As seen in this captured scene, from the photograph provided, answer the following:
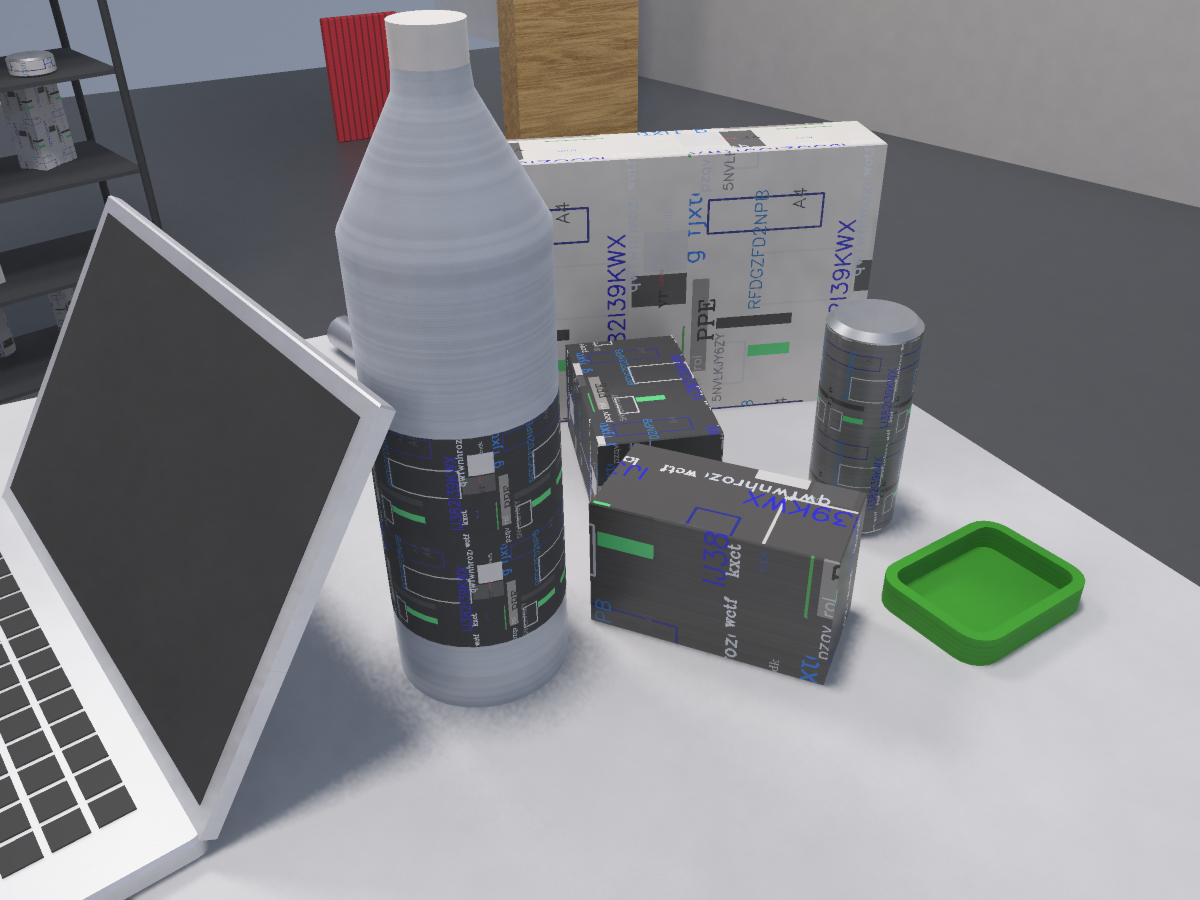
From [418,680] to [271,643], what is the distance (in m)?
0.11

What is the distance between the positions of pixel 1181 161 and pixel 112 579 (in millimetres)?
3345

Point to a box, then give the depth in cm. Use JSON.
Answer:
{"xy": [725, 559], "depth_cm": 51.0}

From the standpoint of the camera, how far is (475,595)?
0.48 meters

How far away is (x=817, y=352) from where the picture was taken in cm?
74.7

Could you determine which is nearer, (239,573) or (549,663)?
(239,573)

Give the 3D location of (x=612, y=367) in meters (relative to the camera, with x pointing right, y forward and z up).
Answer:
(0.008, 0.678, 0.053)

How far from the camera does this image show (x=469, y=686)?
1.669 feet

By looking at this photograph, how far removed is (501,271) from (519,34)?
3.28m

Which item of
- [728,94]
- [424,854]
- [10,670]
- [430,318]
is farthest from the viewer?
[728,94]

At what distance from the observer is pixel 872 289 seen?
262.4 cm

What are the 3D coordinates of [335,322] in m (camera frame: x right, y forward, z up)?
(-0.210, 0.834, 0.101)

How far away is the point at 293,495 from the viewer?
43.5cm

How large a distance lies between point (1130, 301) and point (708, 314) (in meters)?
2.21

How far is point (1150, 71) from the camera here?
306.0 cm

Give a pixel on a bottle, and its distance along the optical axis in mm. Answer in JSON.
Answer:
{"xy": [459, 376], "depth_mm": 418}

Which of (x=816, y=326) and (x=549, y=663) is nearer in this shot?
(x=549, y=663)

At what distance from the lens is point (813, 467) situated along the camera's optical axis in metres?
0.62

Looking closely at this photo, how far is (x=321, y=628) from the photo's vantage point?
0.57 metres
